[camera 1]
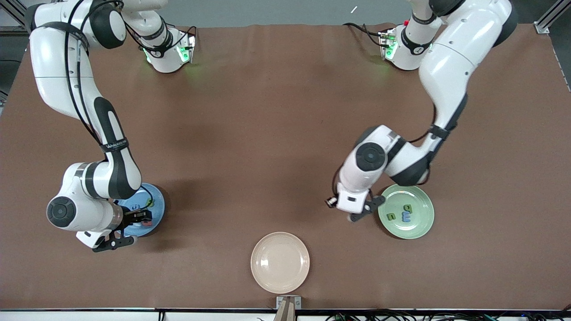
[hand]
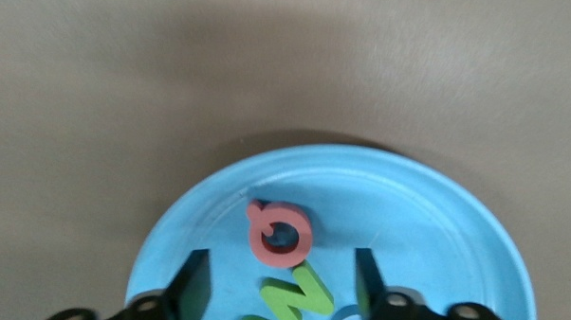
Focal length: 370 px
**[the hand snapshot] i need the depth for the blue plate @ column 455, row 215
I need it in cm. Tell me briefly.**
It's about 17.5 centimeters away.

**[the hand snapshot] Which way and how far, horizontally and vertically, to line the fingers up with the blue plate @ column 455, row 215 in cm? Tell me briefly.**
You'd go 8.3 centimeters to the right and 1.8 centimeters up.

